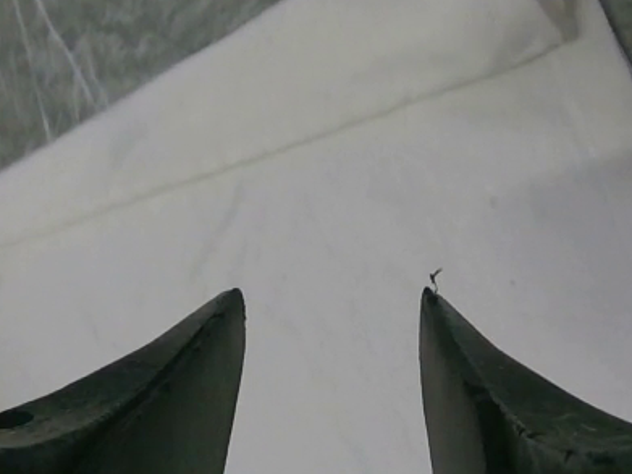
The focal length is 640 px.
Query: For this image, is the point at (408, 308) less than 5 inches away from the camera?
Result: no
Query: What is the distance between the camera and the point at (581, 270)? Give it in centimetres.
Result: roughly 22.2 centimetres
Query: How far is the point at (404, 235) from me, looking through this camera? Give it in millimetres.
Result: roughly 253 millimetres
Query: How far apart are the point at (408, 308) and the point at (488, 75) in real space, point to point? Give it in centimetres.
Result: roughly 9.7 centimetres
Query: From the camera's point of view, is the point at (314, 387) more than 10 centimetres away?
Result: yes
